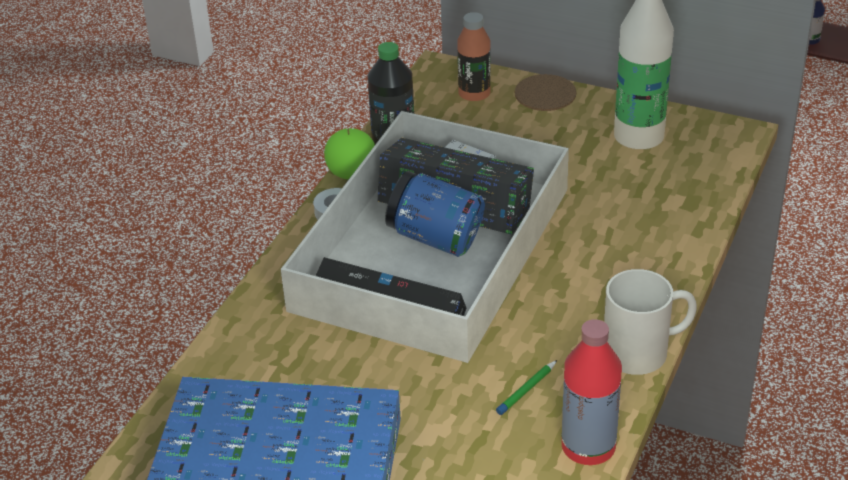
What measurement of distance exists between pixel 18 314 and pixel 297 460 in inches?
66.37

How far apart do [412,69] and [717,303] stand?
2.346 ft

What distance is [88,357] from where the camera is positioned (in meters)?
3.041

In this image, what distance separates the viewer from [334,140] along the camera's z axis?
2.091 m

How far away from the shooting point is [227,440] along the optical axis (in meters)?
1.669

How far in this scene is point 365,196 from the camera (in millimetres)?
2062

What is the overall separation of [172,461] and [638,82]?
2.895 ft

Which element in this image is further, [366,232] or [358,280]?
[366,232]

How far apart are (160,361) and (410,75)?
1.158 m

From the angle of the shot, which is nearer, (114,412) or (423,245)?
(423,245)

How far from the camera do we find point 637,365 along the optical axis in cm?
178.9

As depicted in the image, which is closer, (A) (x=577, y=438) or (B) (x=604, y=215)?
(A) (x=577, y=438)

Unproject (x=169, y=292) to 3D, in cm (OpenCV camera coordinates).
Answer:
(-56.4, 11.6, 319.0)

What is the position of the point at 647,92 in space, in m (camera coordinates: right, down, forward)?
(0.325, -0.214, 2.092)

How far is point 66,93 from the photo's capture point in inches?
150.04

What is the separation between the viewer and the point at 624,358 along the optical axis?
1.786 metres

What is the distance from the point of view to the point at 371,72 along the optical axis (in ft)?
6.964

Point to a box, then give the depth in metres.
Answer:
[466,173], 1.977 metres
